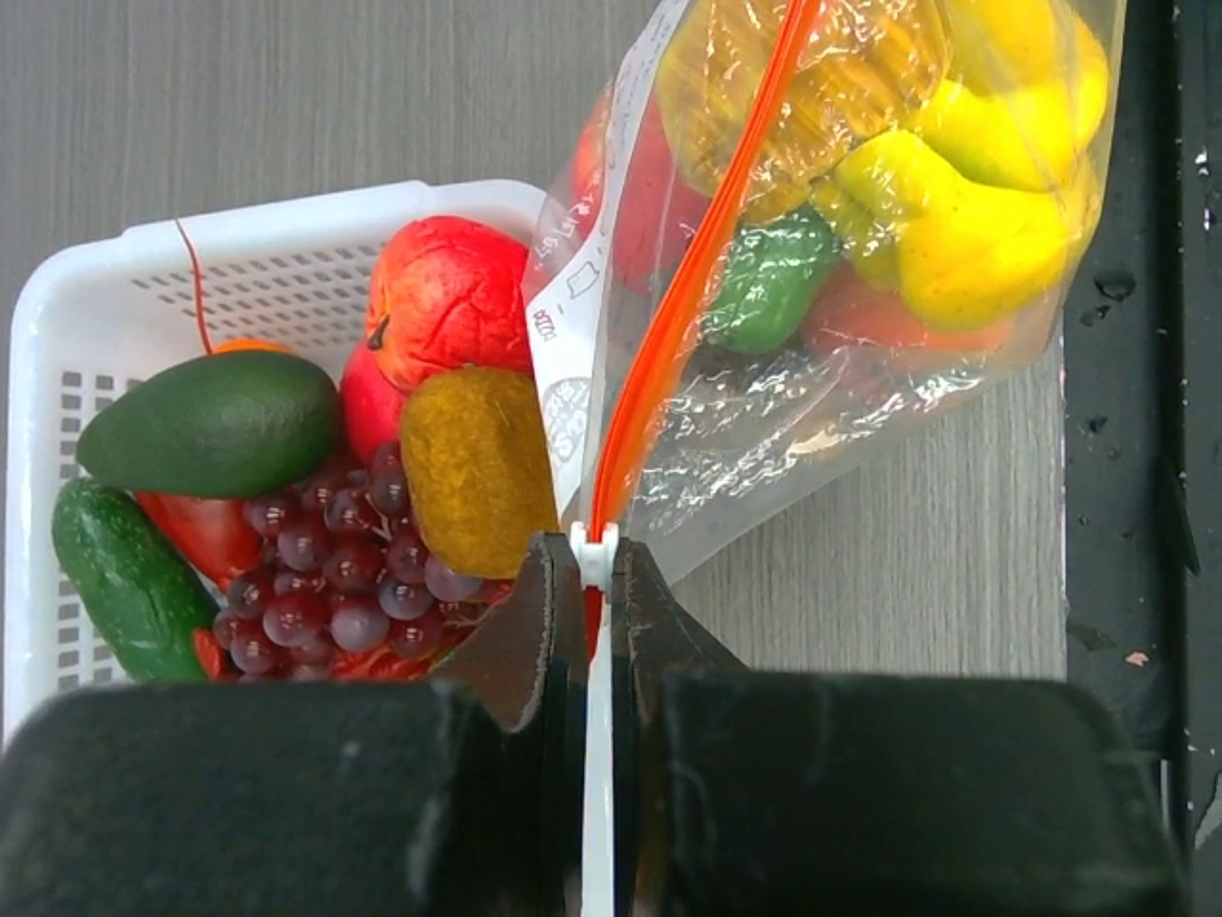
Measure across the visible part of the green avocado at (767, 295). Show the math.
Real size ≈ 3.3 cm
Endpoints: (747, 352), (800, 209)
Size in the image = √((800 − 747)² + (352 − 209)²) = 153 px
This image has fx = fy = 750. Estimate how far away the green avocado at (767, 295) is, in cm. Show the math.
Depth = focal length × real size / size in the image = 750 × 3.3 / 153 = 16.2 cm
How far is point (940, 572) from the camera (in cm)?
31.9
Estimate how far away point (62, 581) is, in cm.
32.9
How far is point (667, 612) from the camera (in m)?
0.10
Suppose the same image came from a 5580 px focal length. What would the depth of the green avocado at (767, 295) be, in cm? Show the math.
Depth = focal length × real size / size in the image = 5580 × 3.3 / 153 = 120.4 cm
